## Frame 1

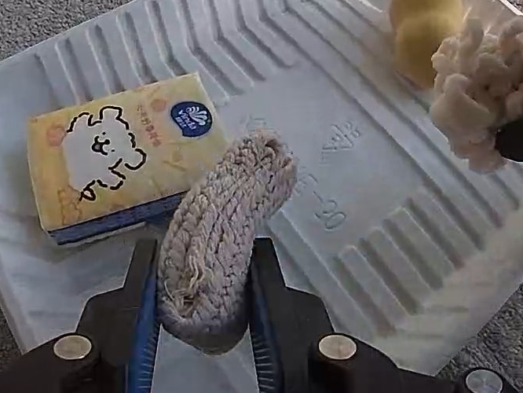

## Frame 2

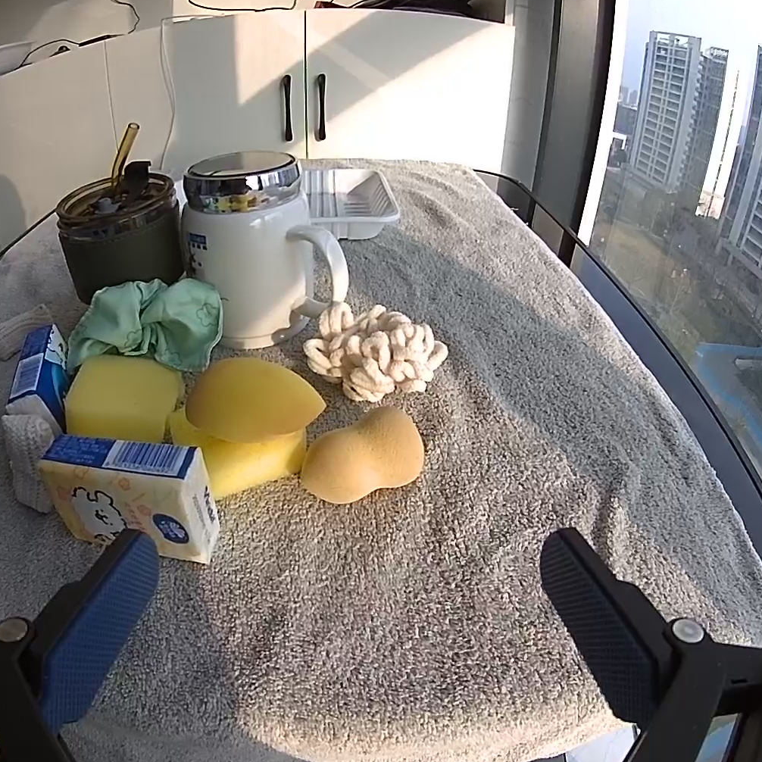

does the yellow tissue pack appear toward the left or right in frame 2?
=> left
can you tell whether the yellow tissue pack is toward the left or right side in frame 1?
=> left
